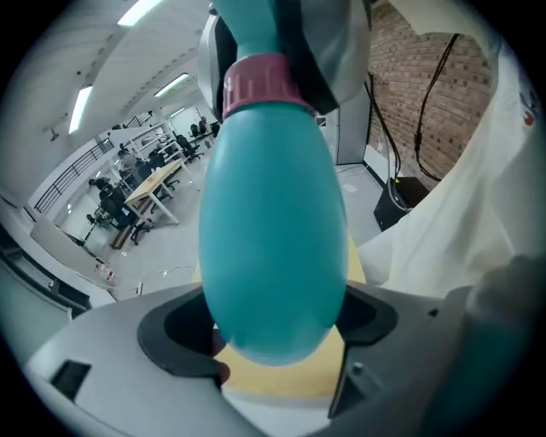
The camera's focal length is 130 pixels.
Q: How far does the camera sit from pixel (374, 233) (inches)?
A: 46.1 inches
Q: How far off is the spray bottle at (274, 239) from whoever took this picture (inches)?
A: 2.1 inches
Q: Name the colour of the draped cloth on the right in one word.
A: white
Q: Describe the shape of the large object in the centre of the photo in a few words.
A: rounded, elongated teardrop
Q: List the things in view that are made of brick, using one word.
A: wall
